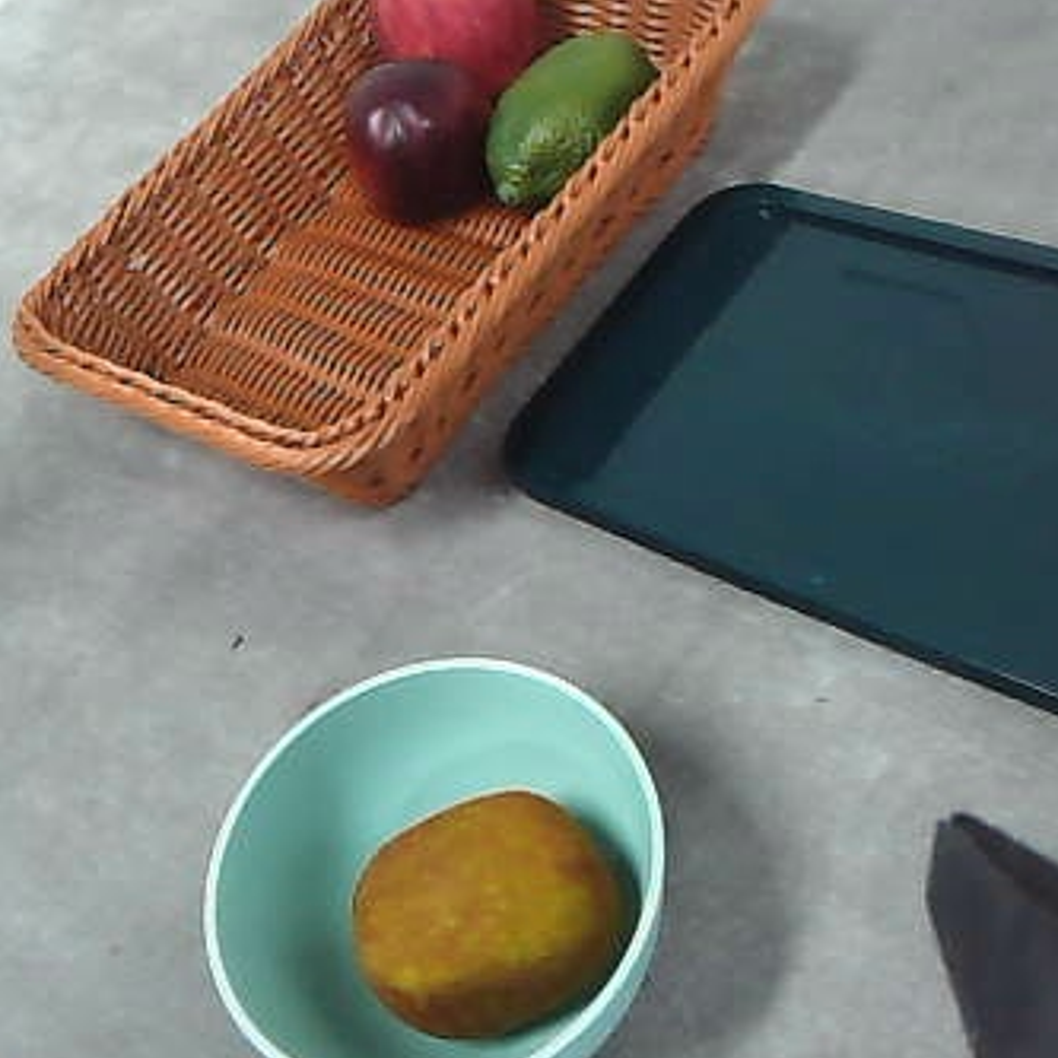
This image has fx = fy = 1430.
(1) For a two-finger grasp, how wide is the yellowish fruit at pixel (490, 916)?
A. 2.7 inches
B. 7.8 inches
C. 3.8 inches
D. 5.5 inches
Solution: A. 2.7 inches
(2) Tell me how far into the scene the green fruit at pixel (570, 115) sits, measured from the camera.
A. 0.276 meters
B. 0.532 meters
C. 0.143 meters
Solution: B. 0.532 meters
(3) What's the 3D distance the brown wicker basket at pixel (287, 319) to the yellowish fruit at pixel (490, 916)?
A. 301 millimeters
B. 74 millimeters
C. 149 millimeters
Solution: A. 301 millimeters
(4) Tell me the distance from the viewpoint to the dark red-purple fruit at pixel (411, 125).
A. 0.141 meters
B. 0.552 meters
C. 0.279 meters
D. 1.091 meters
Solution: B. 0.552 meters
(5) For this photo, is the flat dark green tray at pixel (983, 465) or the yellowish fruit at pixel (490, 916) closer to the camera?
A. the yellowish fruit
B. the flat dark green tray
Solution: A. the yellowish fruit
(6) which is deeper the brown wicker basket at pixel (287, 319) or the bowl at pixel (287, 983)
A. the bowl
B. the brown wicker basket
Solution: B. the brown wicker basket
